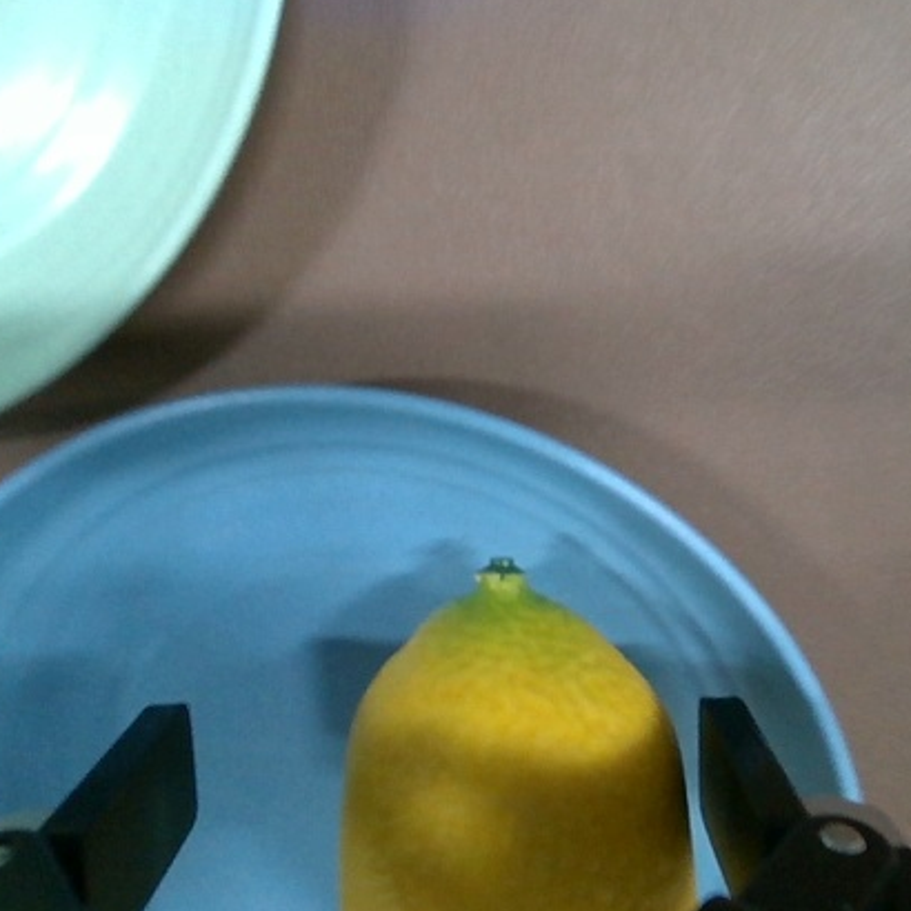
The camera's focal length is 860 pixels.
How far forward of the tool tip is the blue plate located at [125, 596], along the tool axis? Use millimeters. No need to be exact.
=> 11 mm
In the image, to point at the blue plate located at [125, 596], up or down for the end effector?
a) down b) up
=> b) up
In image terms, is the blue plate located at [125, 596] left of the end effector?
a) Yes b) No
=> a) Yes
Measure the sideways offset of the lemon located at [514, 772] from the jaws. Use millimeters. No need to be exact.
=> 12 mm to the right
